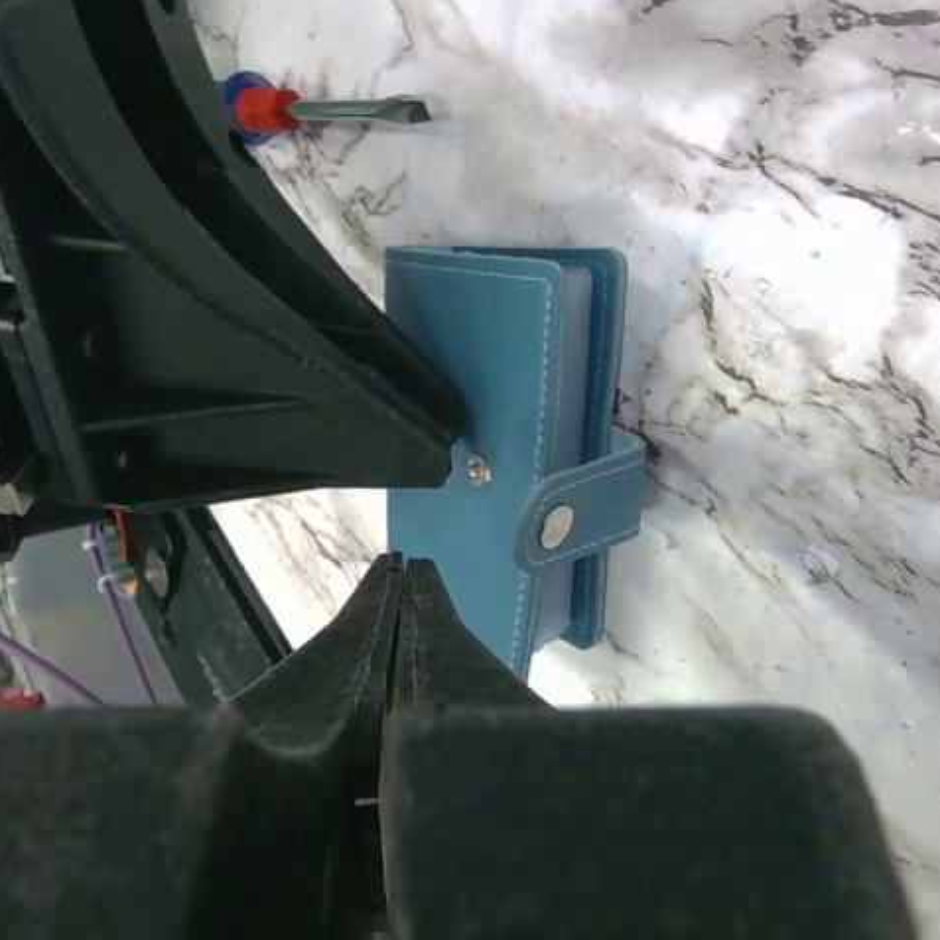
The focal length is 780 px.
Question: Say whether the arm needs to shift left or right to align with the wallet at pixel (537,501).
Answer: right

Question: Depth reading at the wallet at pixel (537,501), in centimetres? Number only.
Answer: 15.7

